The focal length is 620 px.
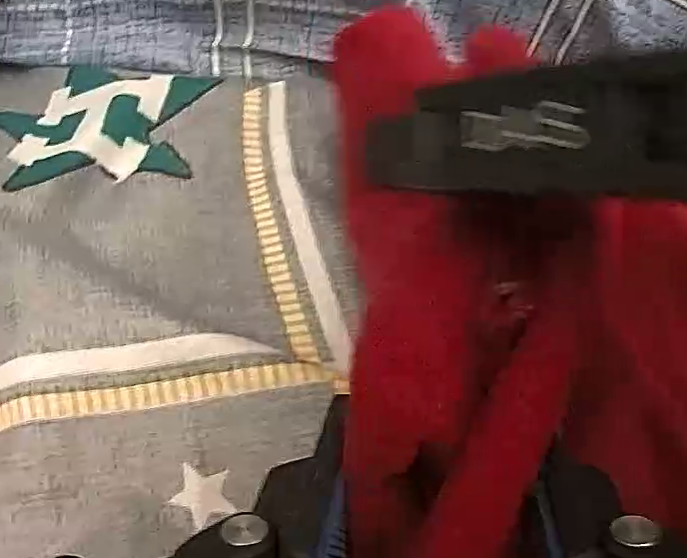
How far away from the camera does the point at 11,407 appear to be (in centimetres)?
14.3

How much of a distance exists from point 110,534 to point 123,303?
6.4 centimetres

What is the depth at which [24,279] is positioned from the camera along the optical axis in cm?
16.3

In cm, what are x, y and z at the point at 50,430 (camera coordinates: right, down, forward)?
(-7.6, 3.8, 14.1)

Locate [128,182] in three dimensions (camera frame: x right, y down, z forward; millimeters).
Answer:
(-75, -33, 201)

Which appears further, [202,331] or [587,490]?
[202,331]

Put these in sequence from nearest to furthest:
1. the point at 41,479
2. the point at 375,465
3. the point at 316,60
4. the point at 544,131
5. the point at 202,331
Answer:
the point at 544,131 < the point at 375,465 < the point at 41,479 < the point at 202,331 < the point at 316,60

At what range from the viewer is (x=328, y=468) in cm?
9.7

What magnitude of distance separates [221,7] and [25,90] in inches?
3.70

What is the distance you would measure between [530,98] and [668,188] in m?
0.02

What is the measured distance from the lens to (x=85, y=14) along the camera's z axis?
24.6 cm

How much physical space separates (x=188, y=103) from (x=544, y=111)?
0.19m

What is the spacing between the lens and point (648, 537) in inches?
2.82

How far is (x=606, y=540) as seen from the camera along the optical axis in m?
0.07

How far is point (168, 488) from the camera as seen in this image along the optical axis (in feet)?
0.46

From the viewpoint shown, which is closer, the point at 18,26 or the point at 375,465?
the point at 375,465

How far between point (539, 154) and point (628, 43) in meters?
0.21

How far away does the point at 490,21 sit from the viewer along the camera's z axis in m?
0.24

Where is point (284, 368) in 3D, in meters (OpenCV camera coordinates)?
(-0.016, 0.024, 0.164)

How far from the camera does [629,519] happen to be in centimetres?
7.5

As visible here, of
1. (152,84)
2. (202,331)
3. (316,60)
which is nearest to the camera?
(202,331)

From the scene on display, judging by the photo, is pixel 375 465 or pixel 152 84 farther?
pixel 152 84

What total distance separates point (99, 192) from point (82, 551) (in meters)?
0.12
